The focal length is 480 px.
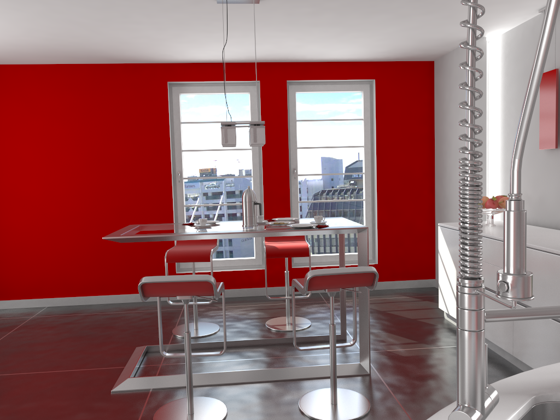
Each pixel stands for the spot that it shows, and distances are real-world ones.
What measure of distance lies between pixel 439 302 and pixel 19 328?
154 inches

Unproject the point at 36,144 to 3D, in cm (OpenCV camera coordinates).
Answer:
(-260, -70, 517)

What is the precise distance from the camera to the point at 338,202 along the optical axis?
5.65 m

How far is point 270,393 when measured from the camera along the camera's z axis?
3026mm

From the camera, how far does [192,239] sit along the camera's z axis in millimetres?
3163

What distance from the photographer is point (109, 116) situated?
523 cm

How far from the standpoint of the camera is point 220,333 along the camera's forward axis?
166 inches

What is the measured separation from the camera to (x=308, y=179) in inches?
220

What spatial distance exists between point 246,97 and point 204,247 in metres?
2.02

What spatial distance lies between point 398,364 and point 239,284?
8.01ft

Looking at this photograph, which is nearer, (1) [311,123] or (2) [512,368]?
(2) [512,368]

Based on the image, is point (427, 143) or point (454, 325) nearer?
point (454, 325)

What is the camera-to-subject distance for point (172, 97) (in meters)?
5.38

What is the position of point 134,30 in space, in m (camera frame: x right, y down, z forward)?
(-1.22, -1.50, 4.07)

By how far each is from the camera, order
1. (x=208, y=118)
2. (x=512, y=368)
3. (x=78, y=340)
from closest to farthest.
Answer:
(x=512, y=368), (x=78, y=340), (x=208, y=118)

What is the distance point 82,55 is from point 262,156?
6.86ft

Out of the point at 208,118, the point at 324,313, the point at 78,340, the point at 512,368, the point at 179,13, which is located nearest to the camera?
the point at 512,368

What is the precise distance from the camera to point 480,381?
0.73 m

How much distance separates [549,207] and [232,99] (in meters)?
3.35

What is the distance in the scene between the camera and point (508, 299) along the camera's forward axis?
607mm

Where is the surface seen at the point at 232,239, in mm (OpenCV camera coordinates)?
(-542, 342, 5561)

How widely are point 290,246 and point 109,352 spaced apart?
1.70 meters

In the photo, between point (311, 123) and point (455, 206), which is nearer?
point (455, 206)
